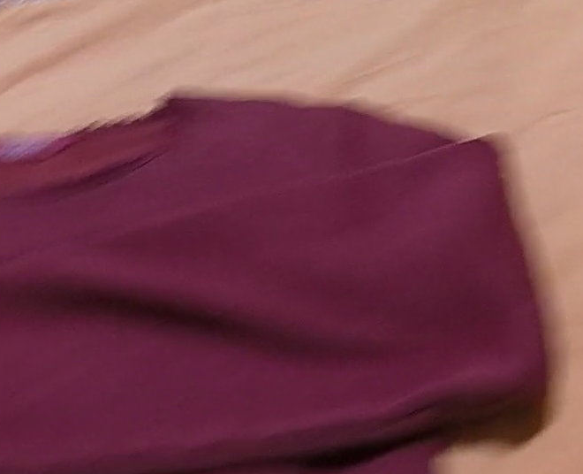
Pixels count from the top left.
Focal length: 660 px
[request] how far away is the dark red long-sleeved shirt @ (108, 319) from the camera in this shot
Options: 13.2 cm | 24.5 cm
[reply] 24.5 cm
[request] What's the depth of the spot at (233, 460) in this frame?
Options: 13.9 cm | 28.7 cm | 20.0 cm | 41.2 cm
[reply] 20.0 cm
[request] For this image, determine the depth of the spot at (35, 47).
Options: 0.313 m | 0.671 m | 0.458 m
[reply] 0.458 m
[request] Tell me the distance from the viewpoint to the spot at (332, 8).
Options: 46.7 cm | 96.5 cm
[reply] 46.7 cm
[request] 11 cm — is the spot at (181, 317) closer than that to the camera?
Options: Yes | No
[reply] No
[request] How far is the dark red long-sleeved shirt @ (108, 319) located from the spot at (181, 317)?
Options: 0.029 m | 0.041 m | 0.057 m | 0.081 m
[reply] 0.029 m
